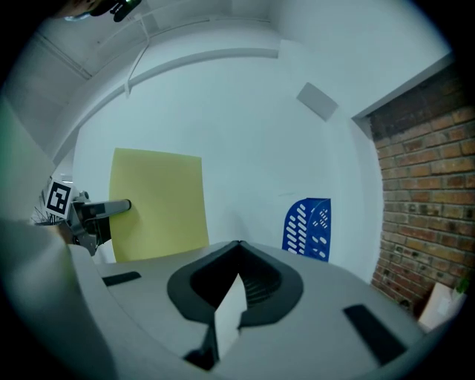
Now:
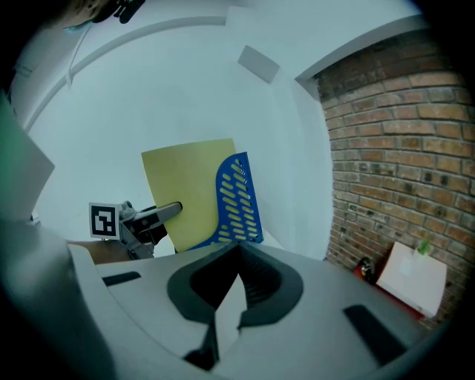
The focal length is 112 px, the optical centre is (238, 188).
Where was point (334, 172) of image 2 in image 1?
[384, 213]
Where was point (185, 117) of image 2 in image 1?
[249, 149]
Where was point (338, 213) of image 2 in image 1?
[383, 255]
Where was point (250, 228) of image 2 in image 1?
hidden
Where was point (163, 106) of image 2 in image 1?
[227, 135]
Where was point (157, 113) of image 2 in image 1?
[221, 140]
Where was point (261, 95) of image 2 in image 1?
[318, 132]
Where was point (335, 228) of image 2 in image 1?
[379, 270]
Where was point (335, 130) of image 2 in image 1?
[387, 171]
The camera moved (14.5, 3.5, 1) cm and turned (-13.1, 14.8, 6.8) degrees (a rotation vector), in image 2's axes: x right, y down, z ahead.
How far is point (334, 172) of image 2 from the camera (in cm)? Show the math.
In image 1: (384, 213)
Lens distortion: too large to triangulate
Estimated depth ≈ 53.1 cm
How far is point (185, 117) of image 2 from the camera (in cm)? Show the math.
In image 1: (249, 149)
Lens distortion: too large to triangulate
Estimated depth ≈ 45.2 cm
